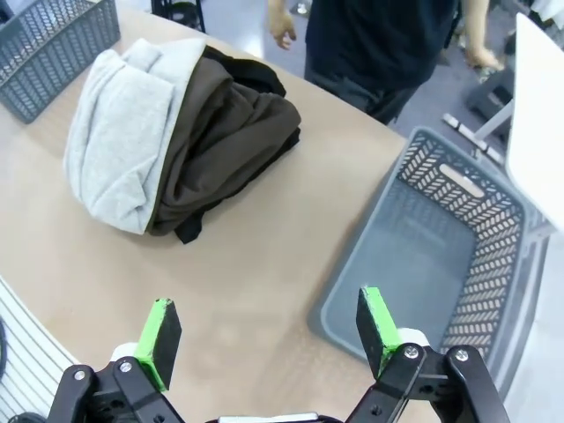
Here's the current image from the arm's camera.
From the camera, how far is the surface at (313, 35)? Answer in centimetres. 65.1 centimetres
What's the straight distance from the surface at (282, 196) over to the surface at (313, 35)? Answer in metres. 0.433 metres
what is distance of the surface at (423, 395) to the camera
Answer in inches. 3.4 inches
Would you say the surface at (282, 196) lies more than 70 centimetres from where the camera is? nope
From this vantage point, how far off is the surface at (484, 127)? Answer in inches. 64.1 inches
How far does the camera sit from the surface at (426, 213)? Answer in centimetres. 49.1 centimetres
